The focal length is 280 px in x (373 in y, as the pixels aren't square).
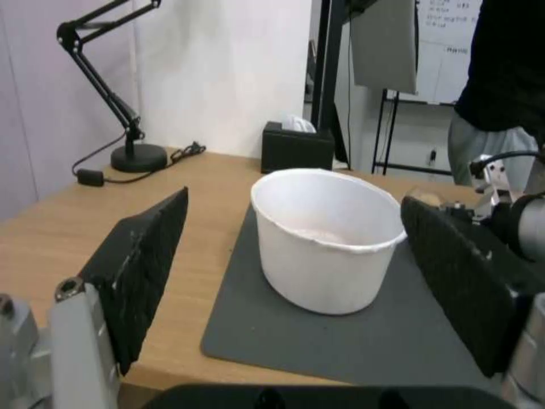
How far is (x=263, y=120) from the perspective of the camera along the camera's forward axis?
2.771ft

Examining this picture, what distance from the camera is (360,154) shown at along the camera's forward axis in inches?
113.53

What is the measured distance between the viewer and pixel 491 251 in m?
0.087

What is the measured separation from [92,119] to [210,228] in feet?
1.987

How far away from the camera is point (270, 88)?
81.9cm

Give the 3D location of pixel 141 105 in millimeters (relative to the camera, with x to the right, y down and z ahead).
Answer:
(-410, -232, 857)

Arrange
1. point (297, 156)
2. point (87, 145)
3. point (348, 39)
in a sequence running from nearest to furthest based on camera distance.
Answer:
point (297, 156) → point (87, 145) → point (348, 39)

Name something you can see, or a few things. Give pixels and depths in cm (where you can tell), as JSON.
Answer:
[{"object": "white bowl", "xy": [327, 238]}, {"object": "dark mat", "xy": [267, 341], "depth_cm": 32.1}]

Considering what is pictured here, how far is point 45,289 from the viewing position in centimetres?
36.1

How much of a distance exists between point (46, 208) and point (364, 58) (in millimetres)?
1821

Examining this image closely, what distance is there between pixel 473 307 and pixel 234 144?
0.820m

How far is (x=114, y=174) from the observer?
0.674m

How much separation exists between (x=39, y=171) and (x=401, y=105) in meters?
2.793

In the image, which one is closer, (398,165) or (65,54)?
(65,54)

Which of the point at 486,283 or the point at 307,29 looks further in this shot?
the point at 307,29

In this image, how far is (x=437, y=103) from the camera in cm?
257.4

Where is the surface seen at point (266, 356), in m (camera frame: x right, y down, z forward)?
(-0.006, 0.127, 0.307)

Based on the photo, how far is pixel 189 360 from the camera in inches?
11.87
